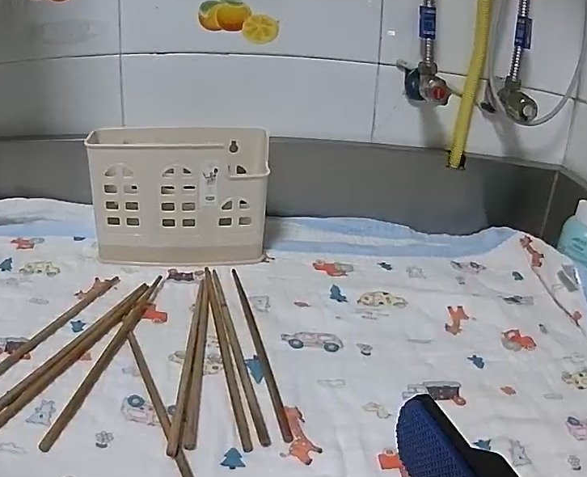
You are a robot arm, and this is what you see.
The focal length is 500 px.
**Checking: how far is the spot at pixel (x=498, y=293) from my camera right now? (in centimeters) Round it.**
56 cm

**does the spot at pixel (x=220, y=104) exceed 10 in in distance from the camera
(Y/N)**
Y

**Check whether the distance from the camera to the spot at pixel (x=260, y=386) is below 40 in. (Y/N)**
Y

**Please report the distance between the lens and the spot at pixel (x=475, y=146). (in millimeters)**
680 mm

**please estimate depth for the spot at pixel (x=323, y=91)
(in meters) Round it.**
0.63 m

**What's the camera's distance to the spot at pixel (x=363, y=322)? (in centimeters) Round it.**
49 cm

